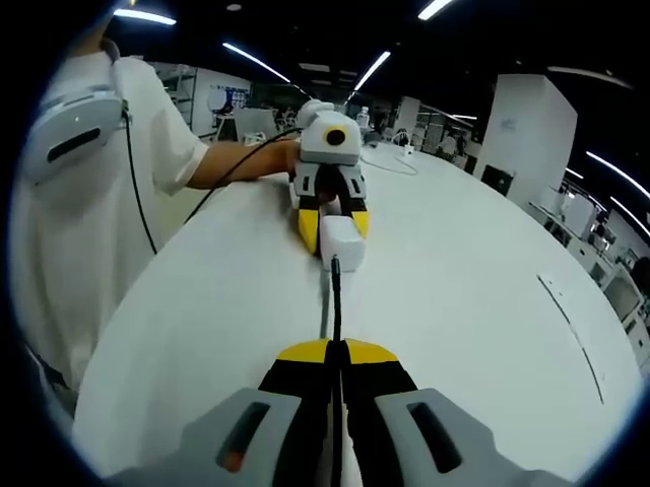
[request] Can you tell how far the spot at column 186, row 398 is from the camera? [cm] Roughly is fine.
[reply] Approx. 8 centimeters.
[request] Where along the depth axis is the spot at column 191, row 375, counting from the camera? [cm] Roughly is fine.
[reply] Approx. 10 centimeters.
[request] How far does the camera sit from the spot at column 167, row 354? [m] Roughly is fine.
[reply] Approx. 0.10 meters.
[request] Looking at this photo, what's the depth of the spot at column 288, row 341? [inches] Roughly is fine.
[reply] Approx. 5 inches.
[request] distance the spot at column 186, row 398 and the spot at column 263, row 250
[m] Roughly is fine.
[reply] Approx. 0.16 meters.
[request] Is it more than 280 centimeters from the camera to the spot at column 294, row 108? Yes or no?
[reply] Yes.
